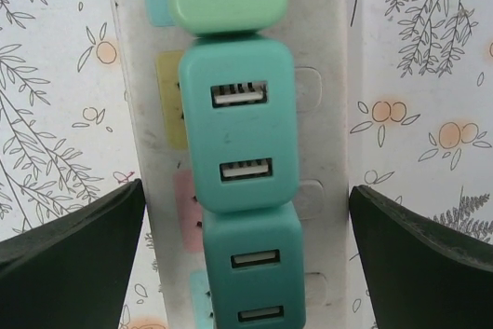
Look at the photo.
**what sideways move puts the gripper in line with the teal plug at (252, 248), in mm? Digits only. Positive means right.**
+2

**Need depth of the teal plug at (252, 248) from the camera. Report lengths in mm. Digits only.**
92

**distance left right from fingers to the power strip, in mm? Digits only. Positive means right.**
+22

